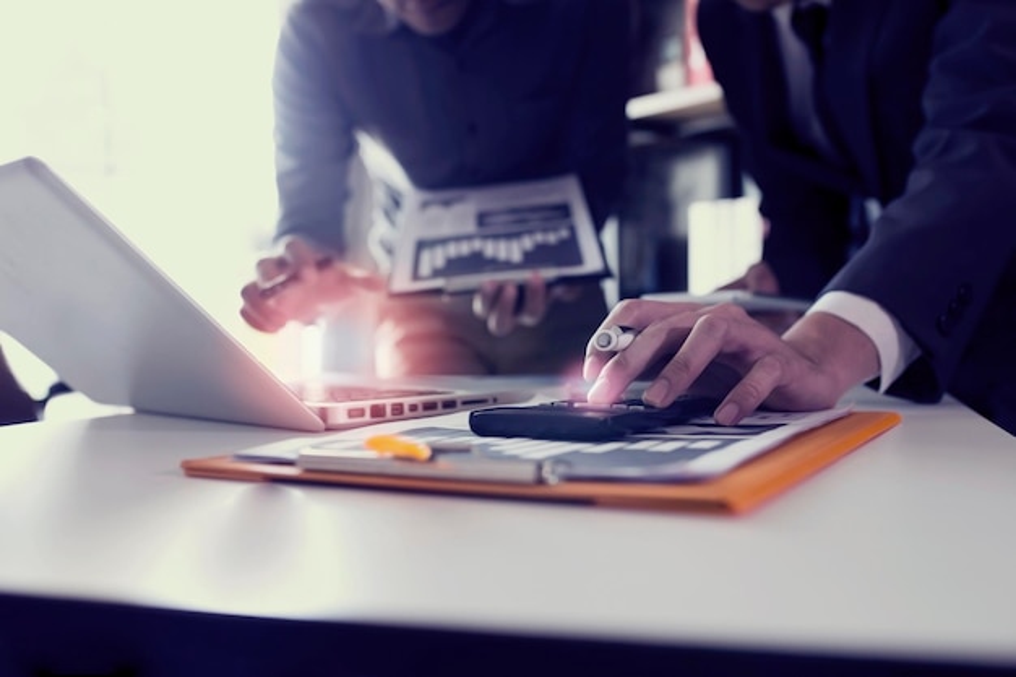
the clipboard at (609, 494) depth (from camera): 66.7 centimeters
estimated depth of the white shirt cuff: 97.0 centimeters
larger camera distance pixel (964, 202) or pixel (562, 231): Pixel (562, 231)
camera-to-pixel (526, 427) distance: 76.8 centimeters
